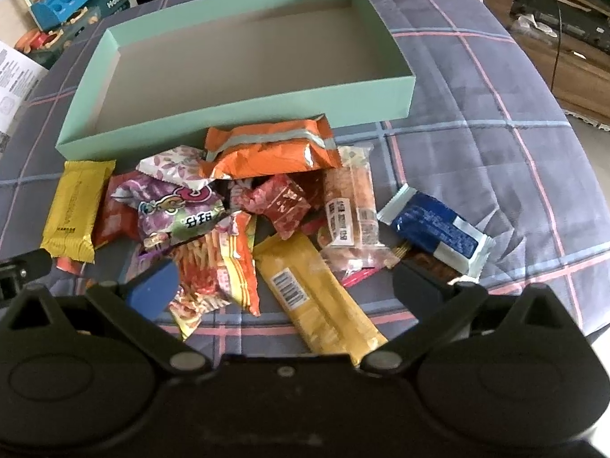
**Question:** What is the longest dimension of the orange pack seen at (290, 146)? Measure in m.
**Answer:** My estimate is 0.112 meters.

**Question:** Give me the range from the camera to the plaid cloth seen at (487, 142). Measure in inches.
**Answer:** Estimated at 11.8 inches.

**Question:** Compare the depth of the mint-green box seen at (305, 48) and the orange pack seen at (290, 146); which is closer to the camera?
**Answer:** It's the orange pack.

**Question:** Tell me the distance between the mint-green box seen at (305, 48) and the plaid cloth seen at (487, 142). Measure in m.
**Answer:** 0.248 meters or so.

